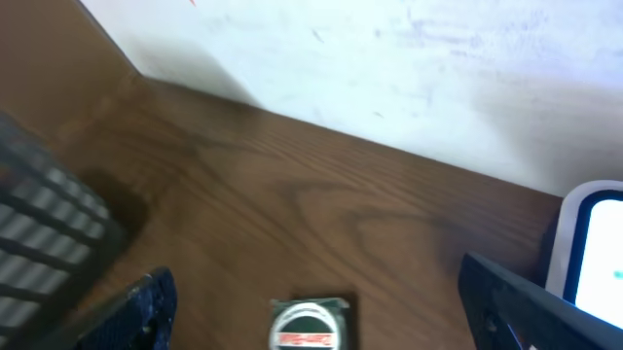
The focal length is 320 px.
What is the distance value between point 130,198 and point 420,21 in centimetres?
42.2

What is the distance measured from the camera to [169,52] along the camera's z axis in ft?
1.66

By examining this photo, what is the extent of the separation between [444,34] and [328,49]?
0.365 ft

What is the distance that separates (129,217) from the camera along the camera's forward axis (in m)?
0.42

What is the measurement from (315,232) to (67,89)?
57.9 cm

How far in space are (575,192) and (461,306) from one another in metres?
0.17

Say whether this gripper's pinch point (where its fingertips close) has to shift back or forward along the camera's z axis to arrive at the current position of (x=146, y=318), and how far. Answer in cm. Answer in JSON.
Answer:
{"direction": "back", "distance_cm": 2.4}

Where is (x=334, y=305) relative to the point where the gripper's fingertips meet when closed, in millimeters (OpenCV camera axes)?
(21, 74, 163)

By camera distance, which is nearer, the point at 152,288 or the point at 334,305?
the point at 152,288

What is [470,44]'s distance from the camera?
225mm

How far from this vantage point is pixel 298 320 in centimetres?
25.9

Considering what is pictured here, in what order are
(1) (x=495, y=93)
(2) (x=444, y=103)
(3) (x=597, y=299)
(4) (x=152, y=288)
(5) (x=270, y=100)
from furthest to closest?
(5) (x=270, y=100)
(2) (x=444, y=103)
(1) (x=495, y=93)
(3) (x=597, y=299)
(4) (x=152, y=288)

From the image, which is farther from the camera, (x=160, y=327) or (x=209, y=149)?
(x=209, y=149)

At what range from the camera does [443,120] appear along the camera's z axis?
294mm

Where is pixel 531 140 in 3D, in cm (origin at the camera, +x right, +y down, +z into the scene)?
(18.2, -2.7, 25.5)

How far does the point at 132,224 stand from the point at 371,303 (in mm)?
321

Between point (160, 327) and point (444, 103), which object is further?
point (444, 103)

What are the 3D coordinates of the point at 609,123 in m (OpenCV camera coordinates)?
(0.204, -0.034, 0.212)

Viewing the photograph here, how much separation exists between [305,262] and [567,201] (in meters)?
0.21

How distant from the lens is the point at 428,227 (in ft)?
0.97

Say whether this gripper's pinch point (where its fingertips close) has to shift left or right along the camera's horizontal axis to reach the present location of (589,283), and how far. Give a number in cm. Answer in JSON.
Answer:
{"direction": "right", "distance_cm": 15.5}

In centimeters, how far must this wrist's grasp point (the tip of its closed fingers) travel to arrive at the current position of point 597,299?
17.6

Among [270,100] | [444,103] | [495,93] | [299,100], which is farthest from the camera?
[270,100]

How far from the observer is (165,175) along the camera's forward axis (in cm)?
45.2

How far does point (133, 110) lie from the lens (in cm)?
59.1

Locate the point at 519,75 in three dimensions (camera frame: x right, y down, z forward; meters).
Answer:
(0.150, -0.070, 0.223)

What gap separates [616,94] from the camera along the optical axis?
0.649 ft
